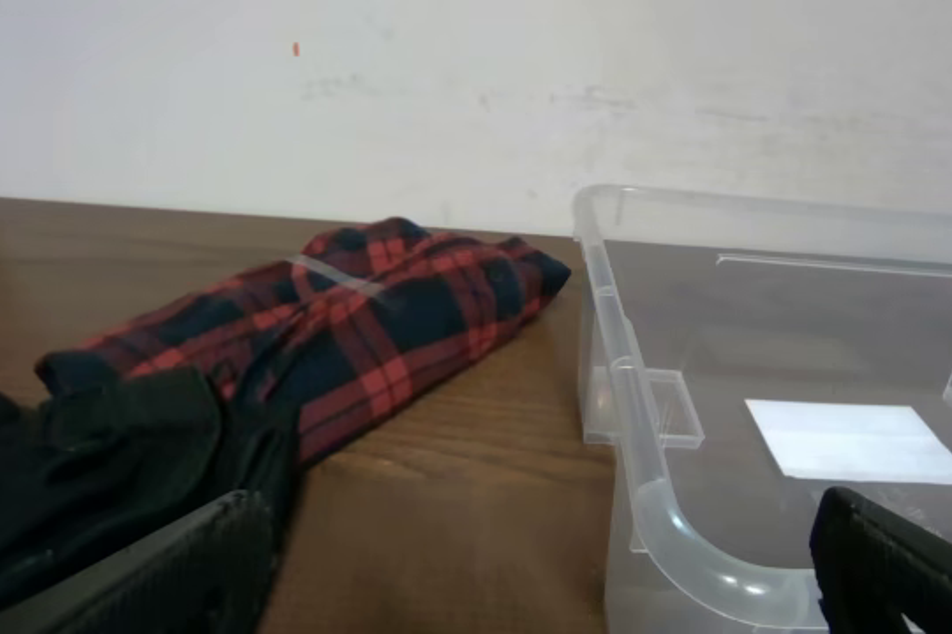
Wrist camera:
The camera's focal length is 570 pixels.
How much more must the gripper move forward for its fingers to be level with the container at 790,305, in centimeters?
Answer: The fingertips would draw level with the container at 790,305 after a forward move of 28.4 cm.
Is the container at 790,305 positioned to the left or right of the gripper in this frame?
Answer: Compared with the jaws, the container at 790,305 is off to the right.
